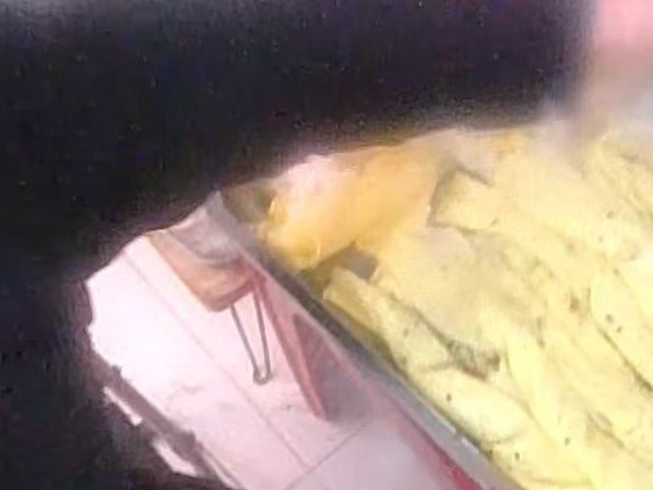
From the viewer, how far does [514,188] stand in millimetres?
472

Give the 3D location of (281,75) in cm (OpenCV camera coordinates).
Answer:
(-1.8, -7.5, 36.5)

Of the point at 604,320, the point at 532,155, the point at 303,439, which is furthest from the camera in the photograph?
the point at 303,439

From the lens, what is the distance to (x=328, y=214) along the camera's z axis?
0.475 meters

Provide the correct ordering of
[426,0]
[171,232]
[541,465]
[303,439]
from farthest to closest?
[303,439], [171,232], [541,465], [426,0]

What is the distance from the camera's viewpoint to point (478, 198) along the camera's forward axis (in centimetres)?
47.4

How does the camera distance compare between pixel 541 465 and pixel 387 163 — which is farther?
pixel 387 163

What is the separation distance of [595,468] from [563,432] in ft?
0.079

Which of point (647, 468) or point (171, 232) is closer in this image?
point (647, 468)

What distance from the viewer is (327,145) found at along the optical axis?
385 mm

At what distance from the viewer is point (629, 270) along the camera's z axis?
0.422 metres

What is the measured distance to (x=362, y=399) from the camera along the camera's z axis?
0.917 metres

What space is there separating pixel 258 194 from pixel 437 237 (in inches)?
4.50

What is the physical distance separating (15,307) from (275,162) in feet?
0.426

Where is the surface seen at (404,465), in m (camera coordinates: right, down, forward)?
(0.091, 0.258, 0.887)

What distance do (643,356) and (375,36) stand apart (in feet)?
0.726

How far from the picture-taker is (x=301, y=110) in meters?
0.374

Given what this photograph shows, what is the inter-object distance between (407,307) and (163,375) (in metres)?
0.596

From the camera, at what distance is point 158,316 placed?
971 millimetres

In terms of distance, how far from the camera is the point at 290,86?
14.46 inches

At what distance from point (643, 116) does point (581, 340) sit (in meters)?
0.136

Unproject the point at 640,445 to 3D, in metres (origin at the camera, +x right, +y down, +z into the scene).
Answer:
(0.161, 0.103, 0.372)

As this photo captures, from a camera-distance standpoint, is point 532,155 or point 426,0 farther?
point 532,155
